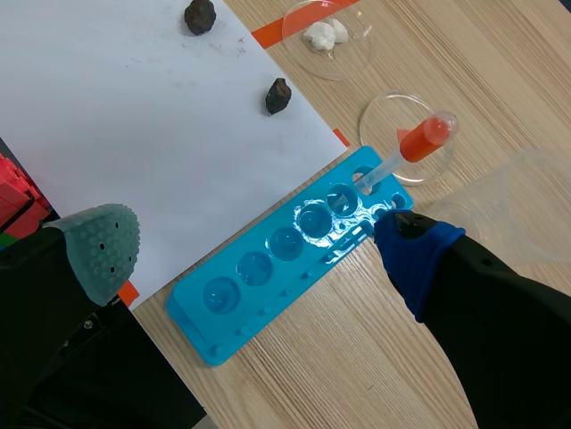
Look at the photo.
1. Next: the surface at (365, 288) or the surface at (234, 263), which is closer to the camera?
The surface at (234, 263).
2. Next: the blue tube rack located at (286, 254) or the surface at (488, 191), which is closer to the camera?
The blue tube rack located at (286, 254).
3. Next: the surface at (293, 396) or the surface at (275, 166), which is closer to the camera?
The surface at (293, 396).
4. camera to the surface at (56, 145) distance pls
9.8in.
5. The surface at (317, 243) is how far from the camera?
10.1in.
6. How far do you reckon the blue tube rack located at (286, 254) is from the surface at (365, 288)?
2.9in.
